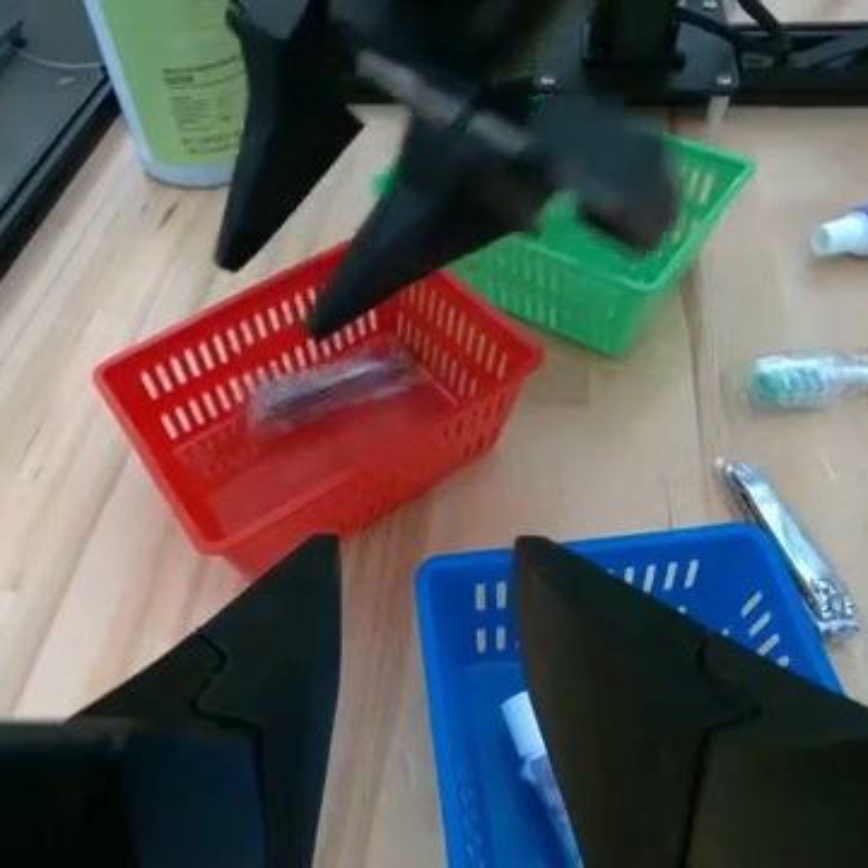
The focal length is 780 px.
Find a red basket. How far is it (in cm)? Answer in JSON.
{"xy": [179, 372], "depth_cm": 34.3}
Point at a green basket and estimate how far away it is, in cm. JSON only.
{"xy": [560, 276], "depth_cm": 35.8}
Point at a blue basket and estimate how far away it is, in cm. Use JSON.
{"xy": [710, 570], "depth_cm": 25.6}
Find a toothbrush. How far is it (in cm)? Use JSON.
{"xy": [801, 377], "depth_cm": 34.4}
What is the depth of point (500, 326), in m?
0.315
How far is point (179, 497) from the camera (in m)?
0.279
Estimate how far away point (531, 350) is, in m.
0.303
